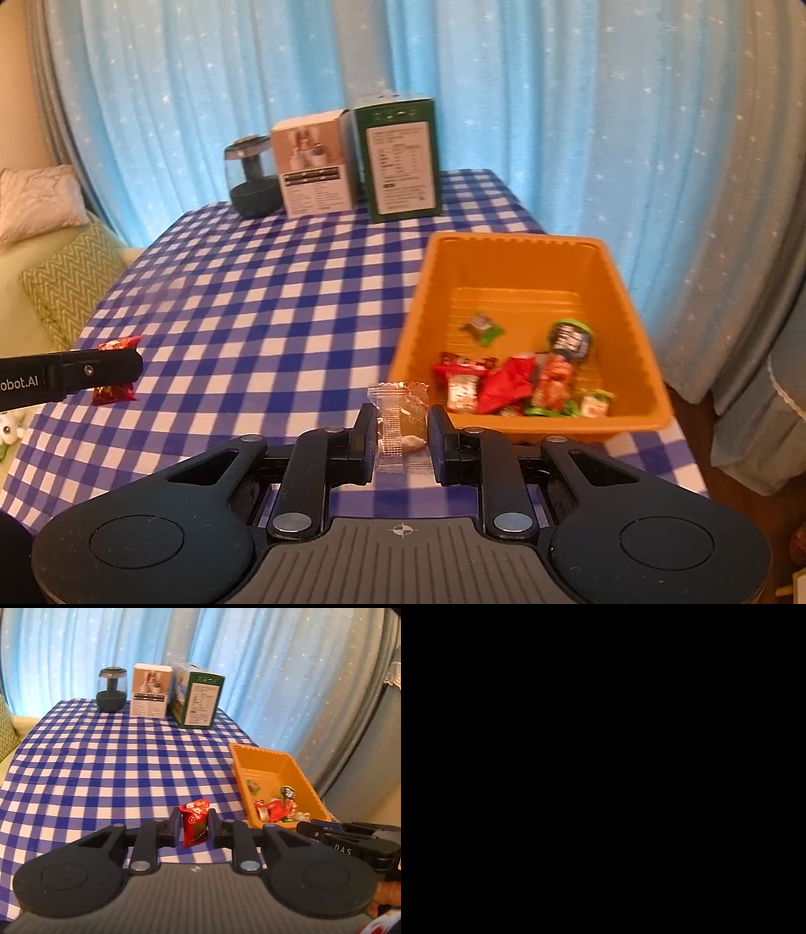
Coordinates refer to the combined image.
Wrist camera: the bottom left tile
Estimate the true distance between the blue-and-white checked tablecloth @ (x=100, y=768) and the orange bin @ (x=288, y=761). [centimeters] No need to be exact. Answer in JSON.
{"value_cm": 52}
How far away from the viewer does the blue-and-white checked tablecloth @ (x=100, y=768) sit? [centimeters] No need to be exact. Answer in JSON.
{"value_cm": 40}
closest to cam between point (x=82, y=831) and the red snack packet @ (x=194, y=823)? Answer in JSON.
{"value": "red snack packet @ (x=194, y=823)"}
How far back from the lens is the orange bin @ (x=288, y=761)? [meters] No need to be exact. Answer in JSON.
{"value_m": 0.52}
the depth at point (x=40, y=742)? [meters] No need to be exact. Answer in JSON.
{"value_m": 0.40}
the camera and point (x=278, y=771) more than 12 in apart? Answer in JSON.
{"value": true}
